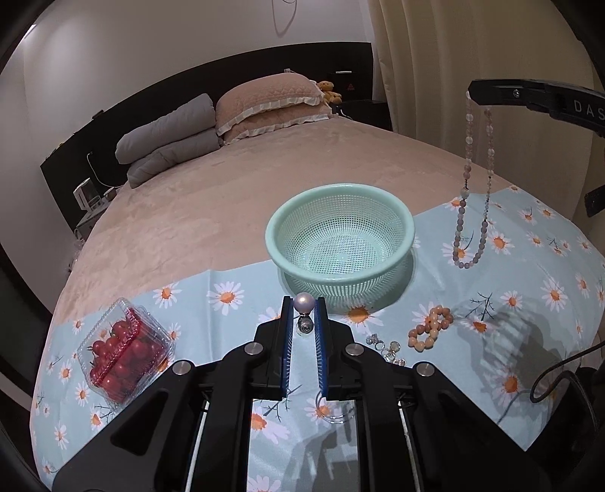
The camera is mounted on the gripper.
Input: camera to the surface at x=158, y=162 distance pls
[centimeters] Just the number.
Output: 106.2
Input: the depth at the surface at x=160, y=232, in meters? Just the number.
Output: 0.553
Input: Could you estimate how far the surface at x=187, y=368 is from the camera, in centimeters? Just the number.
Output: 6.3
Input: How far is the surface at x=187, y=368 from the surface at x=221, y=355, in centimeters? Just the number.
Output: 23.5
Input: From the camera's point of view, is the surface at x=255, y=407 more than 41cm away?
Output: No.
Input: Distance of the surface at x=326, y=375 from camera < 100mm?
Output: Yes.
